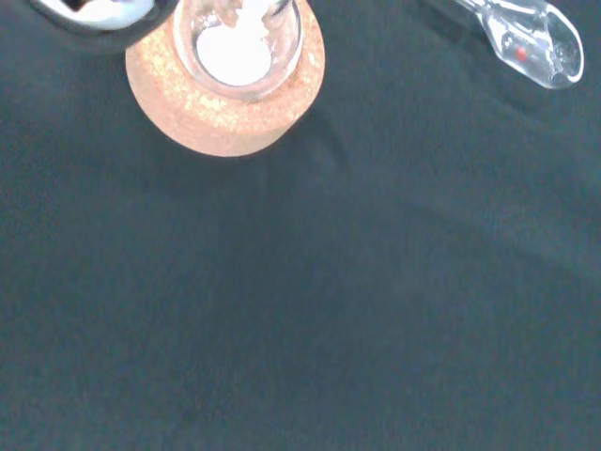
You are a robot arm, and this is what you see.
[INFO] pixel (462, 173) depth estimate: 29.7 centimetres
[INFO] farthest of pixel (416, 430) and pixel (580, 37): pixel (580, 37)
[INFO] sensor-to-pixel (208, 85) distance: 22.3 centimetres
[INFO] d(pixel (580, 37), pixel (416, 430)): 25.7 centimetres
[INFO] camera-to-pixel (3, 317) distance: 20.5 centimetres
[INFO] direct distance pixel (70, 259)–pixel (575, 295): 25.1 centimetres
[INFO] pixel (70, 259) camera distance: 21.7 centimetres
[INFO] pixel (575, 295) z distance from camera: 30.9 centimetres
